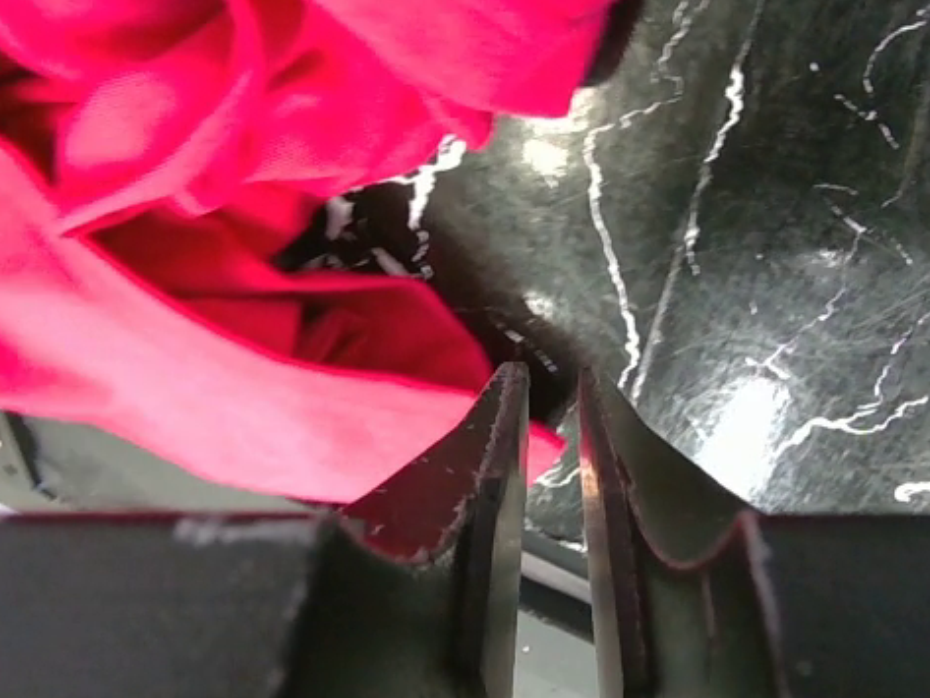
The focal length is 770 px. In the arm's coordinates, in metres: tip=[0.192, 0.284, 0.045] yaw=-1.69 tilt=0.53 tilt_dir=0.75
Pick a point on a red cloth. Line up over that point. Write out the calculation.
Red cloth: pixel (209, 18)
Spot straight below the gripper: (613, 296)
Error right in the picture ≈ -0.066 m
Error up in the picture ≈ 0.064 m
Picture right, in the arm's axes = (cos(yaw), sin(yaw)) = (cos(-1.69), sin(-1.69)) = (-0.119, -0.993)
Picture up, in the arm's axes = (-sin(yaw), cos(yaw)) = (0.993, -0.119)
Move = error right * picture right + error up * picture up = -0.066 * (-0.119, -0.993) + 0.064 * (0.993, -0.119) = (0.071, 0.058) m
Target = tip + move = (0.192, 0.284) + (0.071, 0.058) = (0.263, 0.342) m
Length of the move = sqrt(0.071^2 + 0.058^2) = 0.092 m
Lined up to begin with (within 0.02 m)? 0.092 >= 0.02, so no
